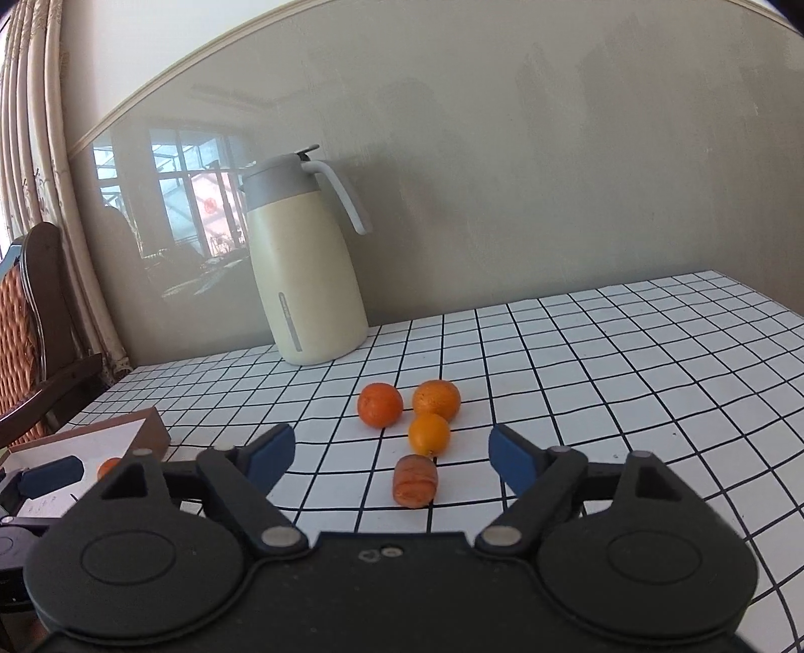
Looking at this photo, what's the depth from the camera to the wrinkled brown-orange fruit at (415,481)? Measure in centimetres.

21.3 centimetres

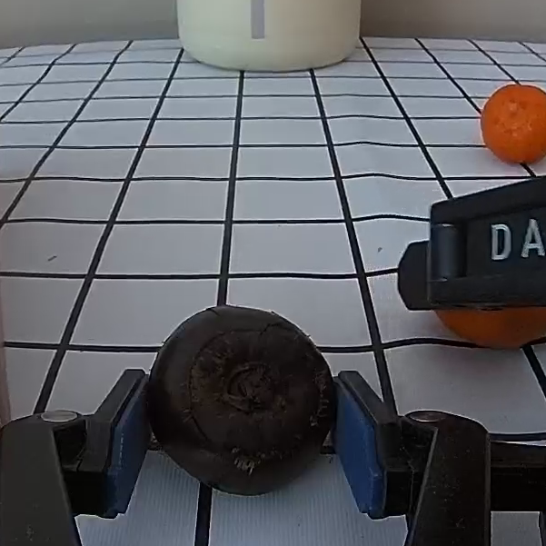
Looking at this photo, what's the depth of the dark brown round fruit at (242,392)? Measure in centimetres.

13.6 centimetres

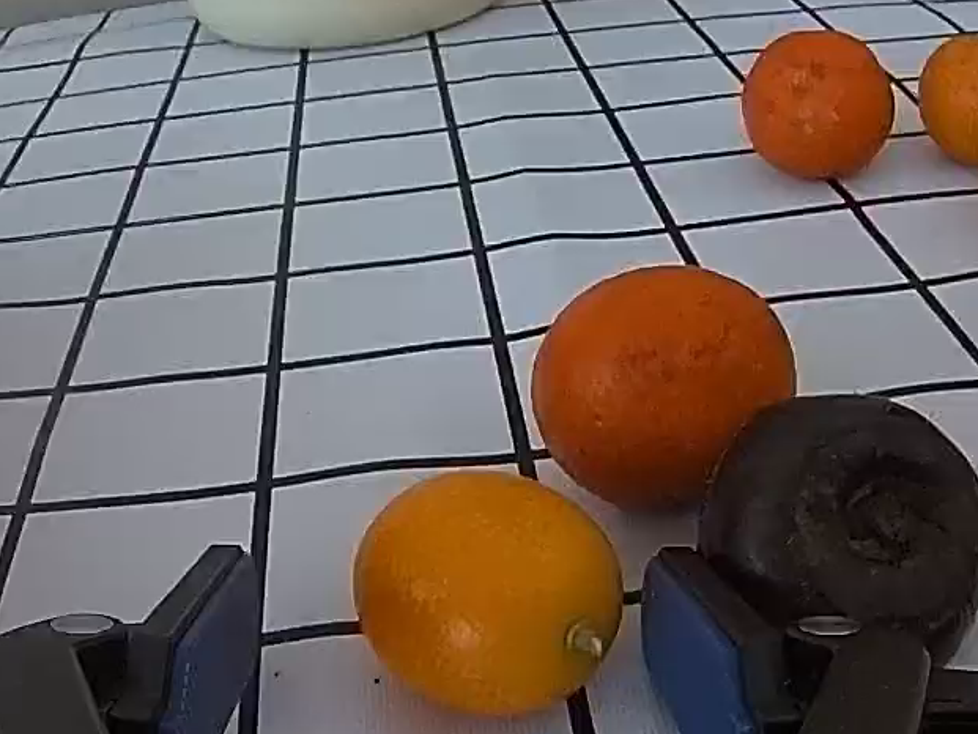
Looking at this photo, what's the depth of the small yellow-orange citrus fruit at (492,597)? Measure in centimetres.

13.4 centimetres

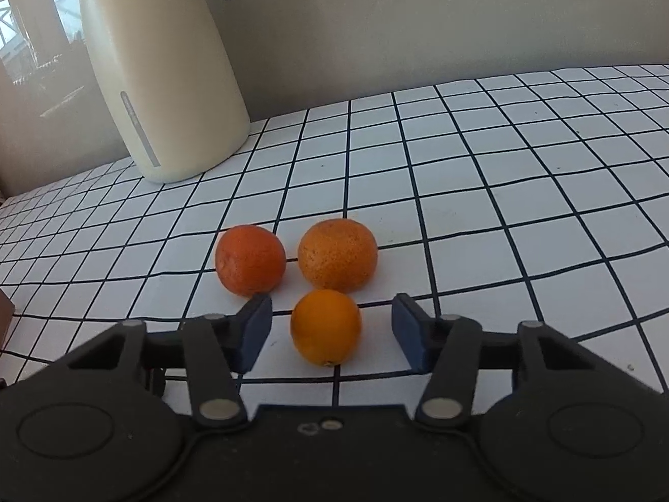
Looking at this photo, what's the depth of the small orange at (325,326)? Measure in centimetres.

14.6 centimetres

